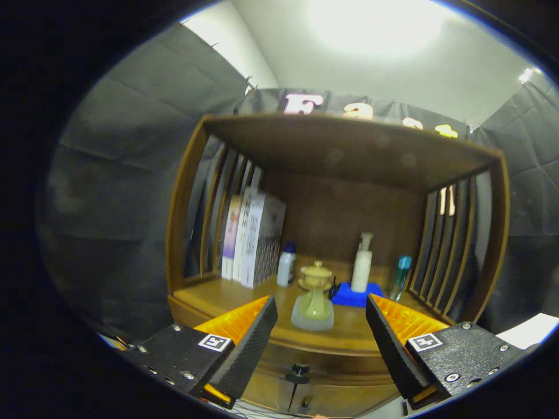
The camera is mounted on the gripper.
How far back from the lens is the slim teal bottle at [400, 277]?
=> 38.7 centimeters.
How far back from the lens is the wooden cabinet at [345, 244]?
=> 53.3 centimeters.
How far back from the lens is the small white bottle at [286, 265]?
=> 45.4 centimeters.
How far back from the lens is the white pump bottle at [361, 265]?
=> 43.3 centimeters.
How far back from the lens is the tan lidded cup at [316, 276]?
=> 42.9 centimeters.
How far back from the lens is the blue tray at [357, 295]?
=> 37.1 centimeters.
